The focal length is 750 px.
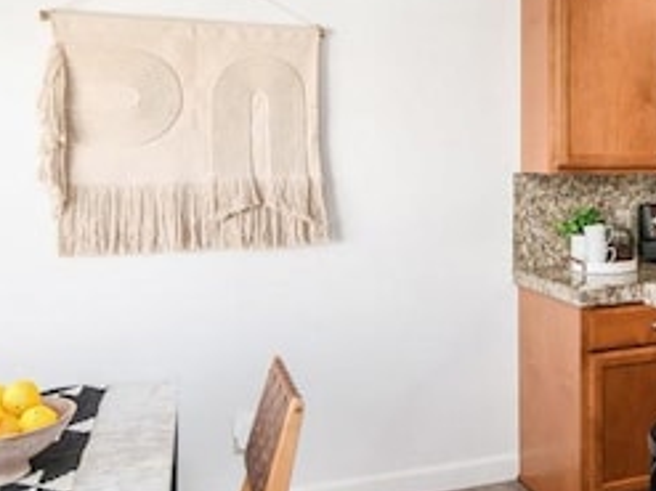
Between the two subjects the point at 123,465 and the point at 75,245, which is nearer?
the point at 123,465

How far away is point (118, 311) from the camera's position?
9.96 ft

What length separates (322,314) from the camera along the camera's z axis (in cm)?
316

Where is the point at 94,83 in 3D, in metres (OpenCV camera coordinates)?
(-0.79, -0.58, 2.93)

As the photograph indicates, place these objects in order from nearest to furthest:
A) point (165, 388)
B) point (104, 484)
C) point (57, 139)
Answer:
1. point (104, 484)
2. point (165, 388)
3. point (57, 139)

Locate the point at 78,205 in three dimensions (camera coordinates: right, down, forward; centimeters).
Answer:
(-84, -14, 295)

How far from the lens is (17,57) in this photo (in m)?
2.91

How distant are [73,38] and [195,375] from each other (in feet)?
4.26

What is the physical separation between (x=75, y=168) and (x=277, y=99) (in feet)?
2.46

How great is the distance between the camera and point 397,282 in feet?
10.5

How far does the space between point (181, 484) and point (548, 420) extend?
1461mm

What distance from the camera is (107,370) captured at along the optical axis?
304cm

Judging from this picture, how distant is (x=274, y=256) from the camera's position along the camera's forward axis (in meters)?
3.12

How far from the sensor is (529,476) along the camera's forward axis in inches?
127

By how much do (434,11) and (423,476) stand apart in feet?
6.56

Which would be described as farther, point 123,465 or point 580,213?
point 580,213

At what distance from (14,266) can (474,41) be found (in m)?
1.96

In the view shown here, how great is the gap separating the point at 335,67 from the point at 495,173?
82cm

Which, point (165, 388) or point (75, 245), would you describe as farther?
point (75, 245)

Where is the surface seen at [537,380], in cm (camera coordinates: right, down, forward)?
(90, 58, 311)

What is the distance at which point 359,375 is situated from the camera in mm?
3203

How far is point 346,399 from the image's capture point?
10.5 feet

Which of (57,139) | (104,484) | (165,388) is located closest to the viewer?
(104,484)
